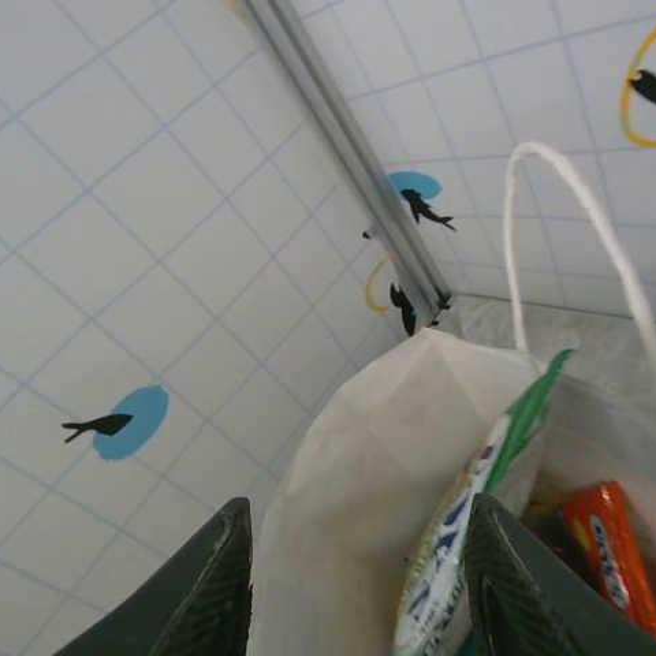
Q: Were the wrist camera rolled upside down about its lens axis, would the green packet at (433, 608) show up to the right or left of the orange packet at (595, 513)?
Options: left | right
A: right
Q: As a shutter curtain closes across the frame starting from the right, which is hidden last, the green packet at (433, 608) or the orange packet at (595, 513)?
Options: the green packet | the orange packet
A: the green packet
